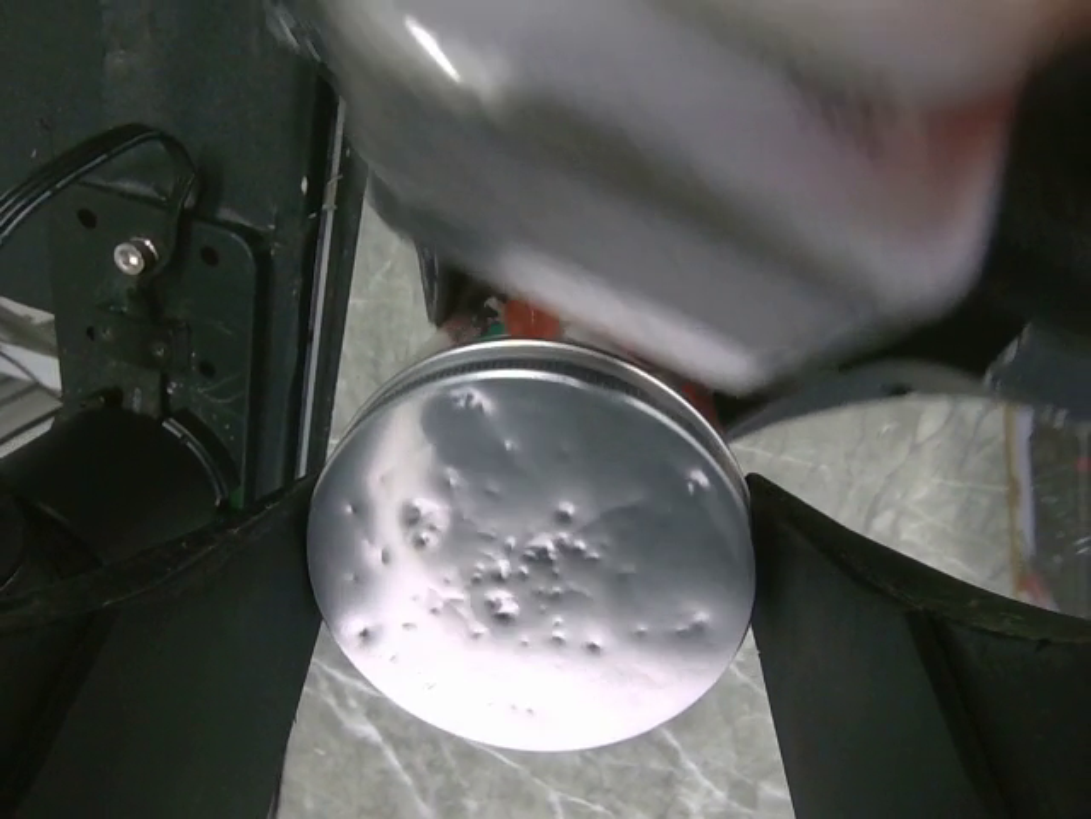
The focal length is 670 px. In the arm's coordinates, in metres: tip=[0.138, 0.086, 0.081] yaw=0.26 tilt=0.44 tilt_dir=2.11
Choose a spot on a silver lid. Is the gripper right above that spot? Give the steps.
Silver lid: at (529, 538)
Where the gripper would land: (534, 489)
Gap right in the image ≈ 0.005 m
Gap up in the image ≈ 0.009 m (as if seen from straight overhead; perspective puts the point's pixel below the landing spot)
Image right, in the arm's axes = (cos(yaw), sin(yaw)) = (cos(0.26), sin(0.26)) = (0.966, 0.257)
Image up, in the arm's axes = (-sin(yaw), cos(yaw)) = (-0.257, 0.966)
Move = gap right × image right + gap up × image up = 0.005 × (0.966, 0.257) + 0.009 × (-0.257, 0.966) = (0.003, 0.010) m
Goal = tip + move = (0.138, 0.086) + (0.003, 0.010) = (0.141, 0.096) m
Distance to move = √(0.003² + 0.010²) = 0.010 m
Lined up (within 0.02 m)? 0.010 < 0.02, so yes
